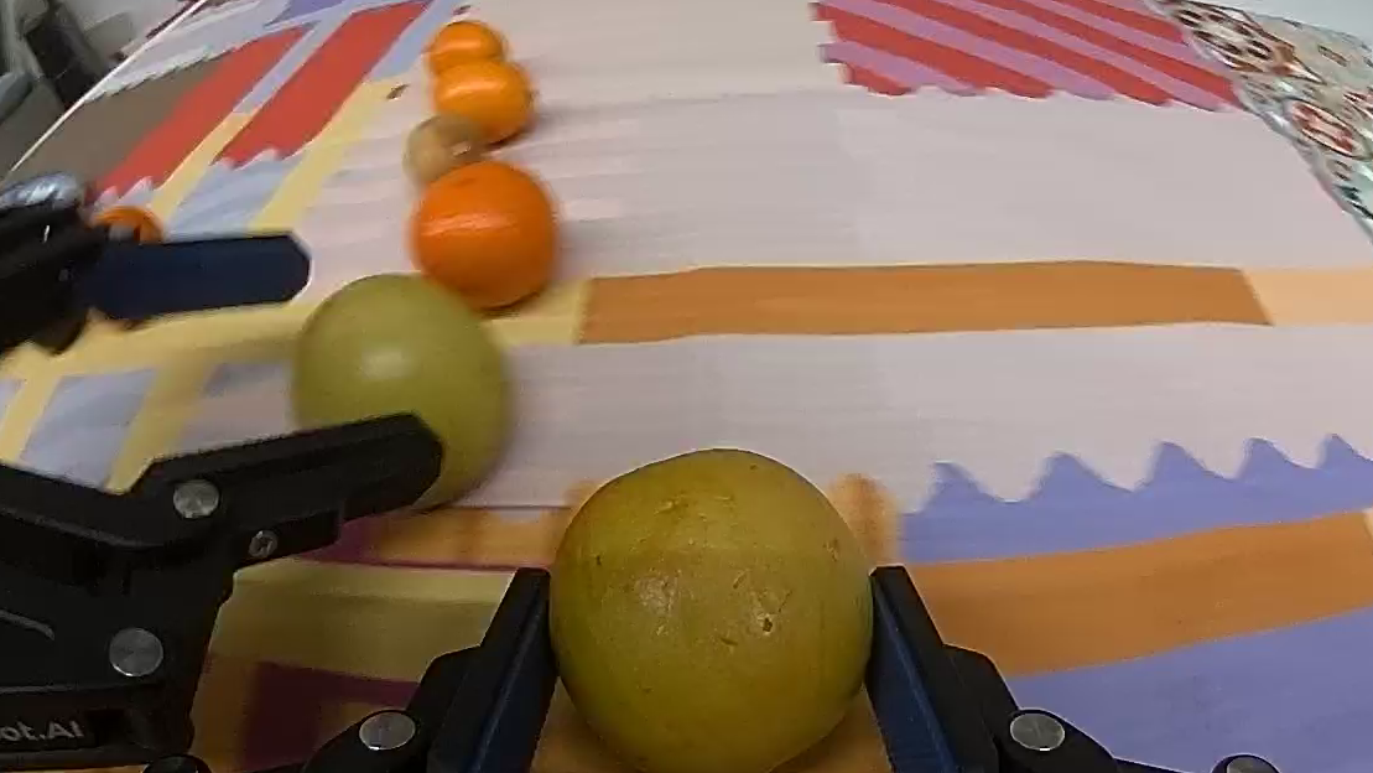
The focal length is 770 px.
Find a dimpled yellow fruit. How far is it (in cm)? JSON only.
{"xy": [708, 602], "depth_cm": 9.5}
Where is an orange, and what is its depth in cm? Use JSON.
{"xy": [482, 228], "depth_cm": 17.8}
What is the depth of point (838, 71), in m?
0.278
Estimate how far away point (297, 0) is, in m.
0.455
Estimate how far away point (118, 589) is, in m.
0.078
